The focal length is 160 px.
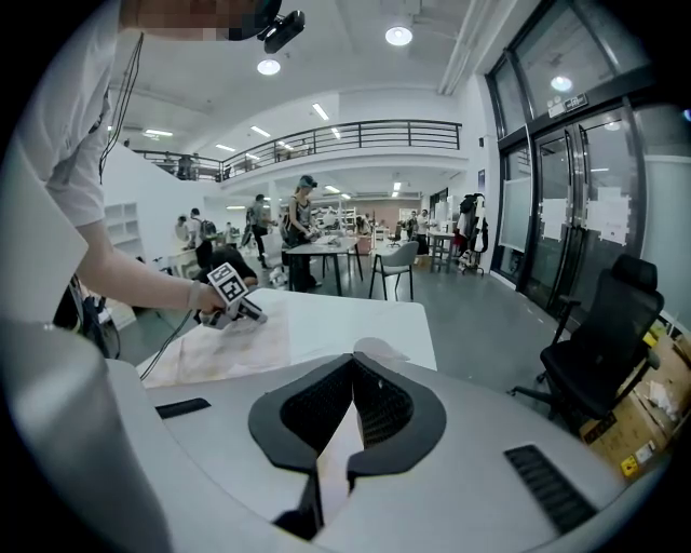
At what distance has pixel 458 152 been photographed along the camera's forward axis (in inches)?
123.94

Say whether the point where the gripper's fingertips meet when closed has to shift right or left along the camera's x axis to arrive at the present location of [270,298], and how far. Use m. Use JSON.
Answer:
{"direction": "left", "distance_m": 0.332}

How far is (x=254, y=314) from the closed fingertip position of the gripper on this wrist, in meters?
0.453

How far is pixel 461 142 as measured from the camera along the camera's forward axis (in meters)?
3.209

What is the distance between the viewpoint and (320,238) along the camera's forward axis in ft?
7.076

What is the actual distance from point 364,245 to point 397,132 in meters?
3.339

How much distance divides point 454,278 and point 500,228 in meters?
1.567

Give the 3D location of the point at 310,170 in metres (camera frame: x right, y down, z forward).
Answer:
(-1.211, -2.957, 4.041)

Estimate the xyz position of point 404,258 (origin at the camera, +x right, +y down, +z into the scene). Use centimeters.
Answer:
(56.7, -19.1, 178.5)

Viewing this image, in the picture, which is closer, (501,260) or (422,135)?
(501,260)

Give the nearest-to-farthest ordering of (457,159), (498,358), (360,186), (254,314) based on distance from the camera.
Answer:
(254,314), (498,358), (457,159), (360,186)

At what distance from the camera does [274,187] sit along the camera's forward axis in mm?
4404

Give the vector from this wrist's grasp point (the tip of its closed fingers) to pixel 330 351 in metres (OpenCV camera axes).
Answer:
(-0.047, 0.128, 0.262)

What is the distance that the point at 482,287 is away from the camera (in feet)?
8.047

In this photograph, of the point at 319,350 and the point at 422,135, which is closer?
the point at 319,350

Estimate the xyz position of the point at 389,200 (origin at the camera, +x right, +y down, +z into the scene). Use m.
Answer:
(1.273, -2.709, 5.510)

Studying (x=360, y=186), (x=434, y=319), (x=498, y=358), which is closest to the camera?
(x=498, y=358)

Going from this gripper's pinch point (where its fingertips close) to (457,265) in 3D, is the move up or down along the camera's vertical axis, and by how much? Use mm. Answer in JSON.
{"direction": "up", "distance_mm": 315}

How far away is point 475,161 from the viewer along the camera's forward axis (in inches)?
111.03

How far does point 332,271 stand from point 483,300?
278.7cm

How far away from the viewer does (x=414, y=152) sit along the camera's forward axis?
3392mm

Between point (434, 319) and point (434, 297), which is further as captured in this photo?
point (434, 297)

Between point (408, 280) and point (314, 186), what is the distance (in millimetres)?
2176

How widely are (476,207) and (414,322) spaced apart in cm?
355.6

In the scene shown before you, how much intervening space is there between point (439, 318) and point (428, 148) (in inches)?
160.04

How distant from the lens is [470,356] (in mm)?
1209

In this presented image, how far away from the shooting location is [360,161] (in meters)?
3.776
